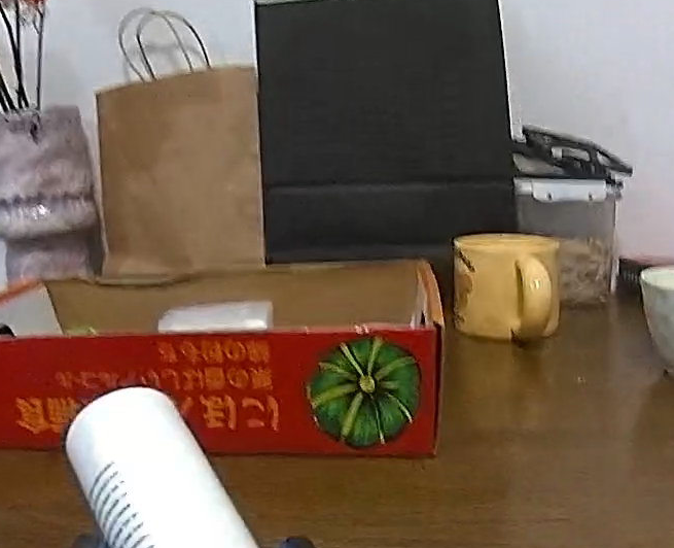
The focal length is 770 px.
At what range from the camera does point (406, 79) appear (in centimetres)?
74.6

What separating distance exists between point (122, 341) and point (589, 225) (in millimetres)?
521

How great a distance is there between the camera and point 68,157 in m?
0.833

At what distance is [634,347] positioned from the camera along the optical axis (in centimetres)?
59.8

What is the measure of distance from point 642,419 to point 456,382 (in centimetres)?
13.7

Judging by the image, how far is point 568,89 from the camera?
83.0 centimetres

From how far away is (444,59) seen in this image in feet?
2.416

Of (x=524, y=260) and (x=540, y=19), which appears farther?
(x=540, y=19)

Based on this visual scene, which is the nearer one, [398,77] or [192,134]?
[398,77]

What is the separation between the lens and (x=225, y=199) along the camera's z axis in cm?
82.4

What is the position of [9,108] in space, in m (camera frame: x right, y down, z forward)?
(-0.370, -0.201, 0.820)

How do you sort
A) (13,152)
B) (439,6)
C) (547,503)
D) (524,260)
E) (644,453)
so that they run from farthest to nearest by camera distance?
1. (13,152)
2. (439,6)
3. (524,260)
4. (644,453)
5. (547,503)

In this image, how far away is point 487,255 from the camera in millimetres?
636

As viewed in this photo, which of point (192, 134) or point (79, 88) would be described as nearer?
point (192, 134)

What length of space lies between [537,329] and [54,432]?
0.374 metres

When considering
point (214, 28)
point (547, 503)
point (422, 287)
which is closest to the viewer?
point (547, 503)

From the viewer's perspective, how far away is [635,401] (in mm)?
470

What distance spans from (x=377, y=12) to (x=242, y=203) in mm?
250

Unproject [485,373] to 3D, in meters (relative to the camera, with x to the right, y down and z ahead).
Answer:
(0.108, 0.069, 0.544)

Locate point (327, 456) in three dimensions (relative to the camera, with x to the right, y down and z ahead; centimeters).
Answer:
(-0.4, 9.6, 39.8)

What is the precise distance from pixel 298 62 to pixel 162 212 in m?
0.233

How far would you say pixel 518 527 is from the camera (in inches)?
12.50

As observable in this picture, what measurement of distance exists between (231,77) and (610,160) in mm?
421
